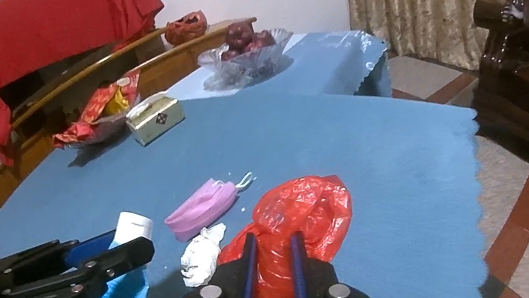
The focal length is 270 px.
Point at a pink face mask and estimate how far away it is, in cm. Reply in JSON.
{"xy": [205, 207], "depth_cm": 29.5}
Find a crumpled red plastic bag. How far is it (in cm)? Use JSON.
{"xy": [302, 218], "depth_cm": 13.6}
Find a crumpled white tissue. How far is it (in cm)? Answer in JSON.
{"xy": [203, 254], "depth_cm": 24.9}
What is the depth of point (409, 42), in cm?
184.3
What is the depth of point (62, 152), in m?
0.749
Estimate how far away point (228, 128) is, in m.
0.486
